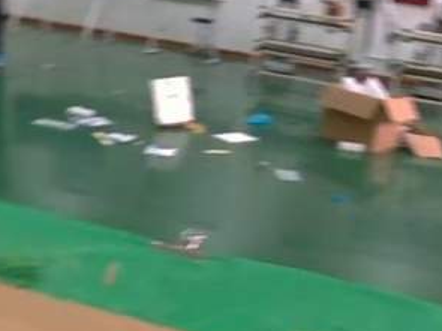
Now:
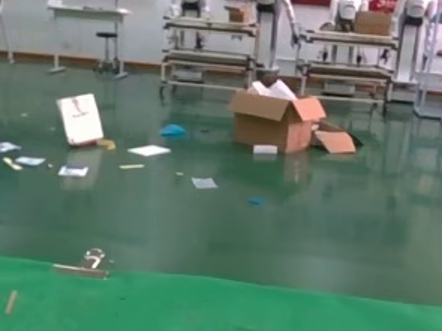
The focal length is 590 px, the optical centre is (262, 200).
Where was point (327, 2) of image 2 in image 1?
[427, 1]
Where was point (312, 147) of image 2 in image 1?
[399, 149]
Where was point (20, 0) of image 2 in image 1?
out of view
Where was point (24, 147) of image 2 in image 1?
[115, 123]
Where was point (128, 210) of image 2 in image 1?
[209, 194]
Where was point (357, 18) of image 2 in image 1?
out of view
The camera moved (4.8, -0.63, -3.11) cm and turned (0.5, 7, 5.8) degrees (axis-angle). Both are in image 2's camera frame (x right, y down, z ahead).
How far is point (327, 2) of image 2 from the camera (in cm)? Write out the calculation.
Match in image 1: (427, 1)
Lens distortion: small
With the camera's turn undone = (427, 1) rotated by (-0.5, -7, -5.8) degrees = (331, 0)
Disparity in x = 331 - 327 = 4 px, too small to triangulate
Estimated depth ≈ 521.9 cm
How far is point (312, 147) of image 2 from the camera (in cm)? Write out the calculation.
Match in image 1: (399, 149)
Lens distortion: small
With the camera's turn undone = (399, 149) rotated by (-0.5, -7, -5.8) degrees = (319, 145)
Disparity in x = 319 - 312 = 7 px, too small to triangulate
Estimated depth ≈ 418.0 cm
